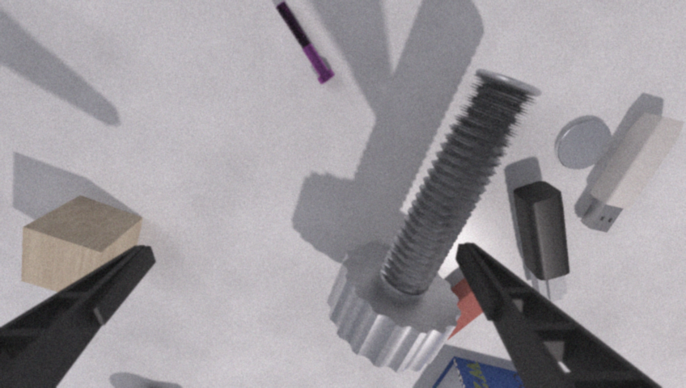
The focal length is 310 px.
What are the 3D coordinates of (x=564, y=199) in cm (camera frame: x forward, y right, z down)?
(13.3, 9.4, 0.2)

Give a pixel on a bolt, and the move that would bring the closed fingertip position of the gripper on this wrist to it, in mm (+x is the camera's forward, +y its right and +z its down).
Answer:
[396, 289], offset (18, 30, 17)

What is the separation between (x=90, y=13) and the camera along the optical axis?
10.4cm

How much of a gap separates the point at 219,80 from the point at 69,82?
2.14 inches

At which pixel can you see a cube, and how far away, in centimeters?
(75, 242), 11.2 centimeters

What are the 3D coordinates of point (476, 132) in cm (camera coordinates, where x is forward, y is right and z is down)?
(9.2, 3.9, -1.8)

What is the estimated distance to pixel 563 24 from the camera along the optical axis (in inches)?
4.17

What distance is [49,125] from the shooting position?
12.0cm

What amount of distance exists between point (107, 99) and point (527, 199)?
0.16 m

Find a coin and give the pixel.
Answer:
(583, 144)

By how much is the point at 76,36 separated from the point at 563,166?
18.7 cm

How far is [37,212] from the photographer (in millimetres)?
136

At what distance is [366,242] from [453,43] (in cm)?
8.6

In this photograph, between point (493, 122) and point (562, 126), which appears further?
point (562, 126)

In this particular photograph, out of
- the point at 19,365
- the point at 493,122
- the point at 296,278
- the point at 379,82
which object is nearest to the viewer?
the point at 19,365

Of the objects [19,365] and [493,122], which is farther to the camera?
[493,122]

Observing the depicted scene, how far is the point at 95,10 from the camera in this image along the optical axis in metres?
0.10

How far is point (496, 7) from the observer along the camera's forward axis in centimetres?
10.4

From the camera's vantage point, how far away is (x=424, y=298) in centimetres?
11.6

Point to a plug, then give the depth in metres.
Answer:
(544,237), 0.124 metres

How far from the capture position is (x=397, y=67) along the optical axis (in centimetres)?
11.2
